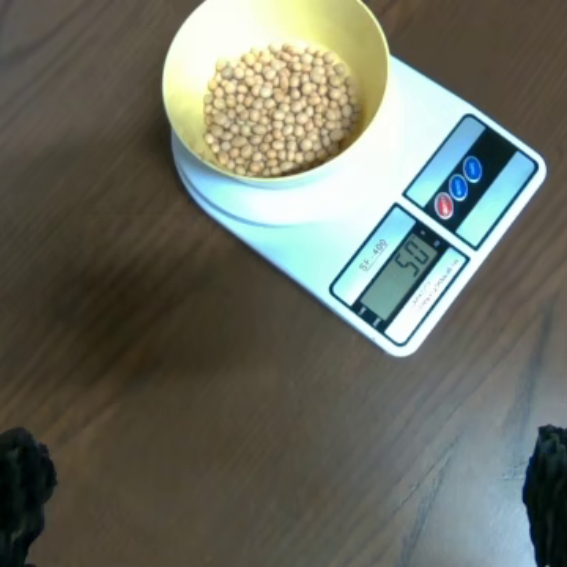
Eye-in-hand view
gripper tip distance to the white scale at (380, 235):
22.4 centimeters
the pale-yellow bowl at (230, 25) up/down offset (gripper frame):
Up 7.6 centimeters
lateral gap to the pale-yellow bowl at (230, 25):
Left 3.5 centimeters
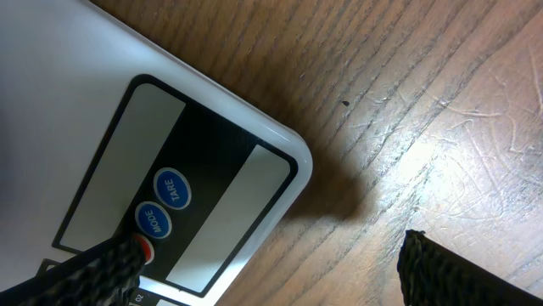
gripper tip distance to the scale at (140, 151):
5.3 centimeters
